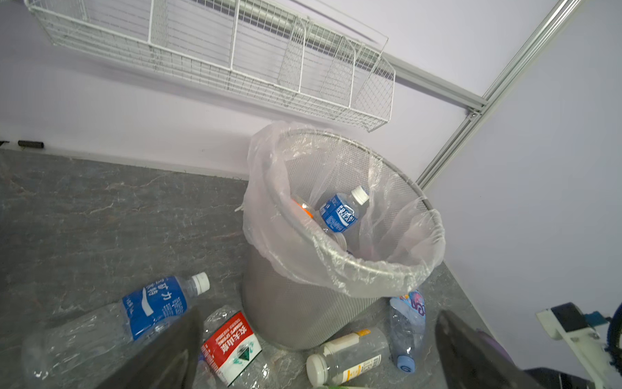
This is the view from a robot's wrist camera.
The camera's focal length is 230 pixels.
Say how far point (x=500, y=119) is from point (x=529, y=131). Use millimetres. Digits only.
=> 88
Assess if point (x=37, y=388) is at a larger distance from the camera than point (x=500, y=119). Yes or no?
=> No
Distance of point (x=394, y=97) from the lens? Use millimetres. Digits only.
=> 666
which one is more distant point (x=178, y=259) or point (x=529, y=131)
=> point (x=529, y=131)
